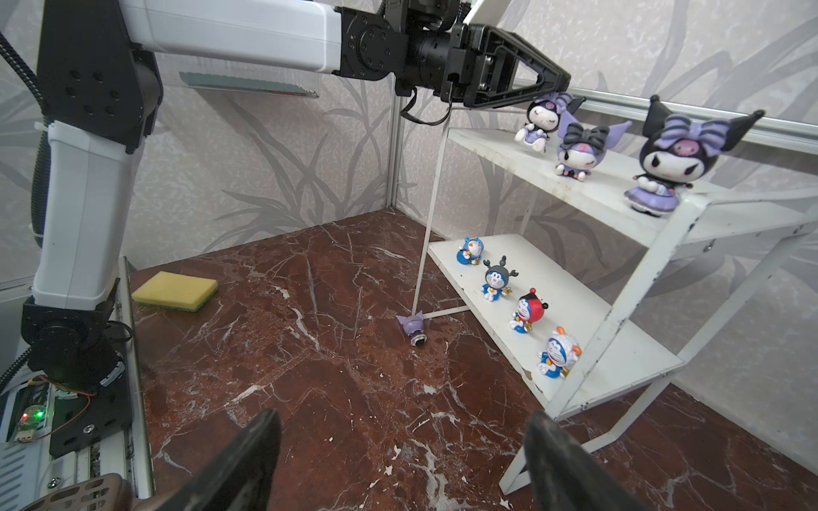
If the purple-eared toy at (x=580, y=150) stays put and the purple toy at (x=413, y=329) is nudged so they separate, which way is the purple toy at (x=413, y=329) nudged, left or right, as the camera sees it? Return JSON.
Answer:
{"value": "left"}
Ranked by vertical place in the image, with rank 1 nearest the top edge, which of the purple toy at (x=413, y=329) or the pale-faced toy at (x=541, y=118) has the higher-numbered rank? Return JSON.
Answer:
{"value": "the purple toy"}
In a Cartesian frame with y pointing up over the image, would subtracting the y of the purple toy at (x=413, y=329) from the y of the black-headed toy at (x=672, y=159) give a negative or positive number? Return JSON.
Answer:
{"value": "positive"}
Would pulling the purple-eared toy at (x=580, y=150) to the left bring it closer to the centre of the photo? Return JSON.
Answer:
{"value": "yes"}
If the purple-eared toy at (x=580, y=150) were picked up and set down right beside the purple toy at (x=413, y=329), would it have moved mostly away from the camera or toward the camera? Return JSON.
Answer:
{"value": "away from the camera"}
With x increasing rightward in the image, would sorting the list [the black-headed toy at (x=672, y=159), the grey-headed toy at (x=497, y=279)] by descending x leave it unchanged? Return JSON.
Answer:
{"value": "yes"}
